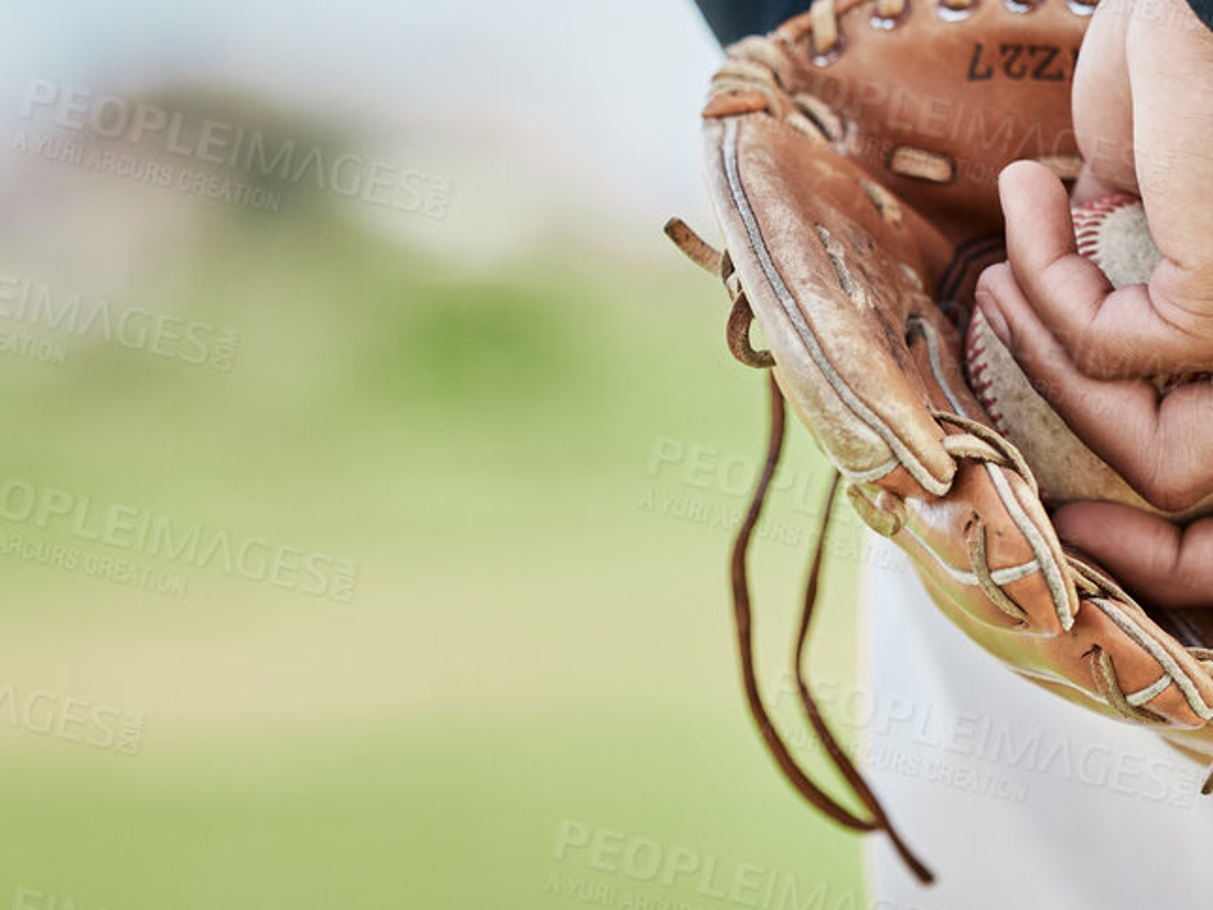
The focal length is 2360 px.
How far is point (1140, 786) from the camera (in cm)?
68.6
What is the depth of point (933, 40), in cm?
62.9
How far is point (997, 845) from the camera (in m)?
0.697
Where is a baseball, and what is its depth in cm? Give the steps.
Pixel: (1037, 412)
Edges: (1074, 209), (1095, 501)
Apparent span = sqrt((1095 - 1074)^2 + (501 - 209)^2) = 293 px
Actual span ≈ 7.1 cm
Depth = focal length * actual span / apparent span = 2360 * 7.1 / 293 = 57.2 cm
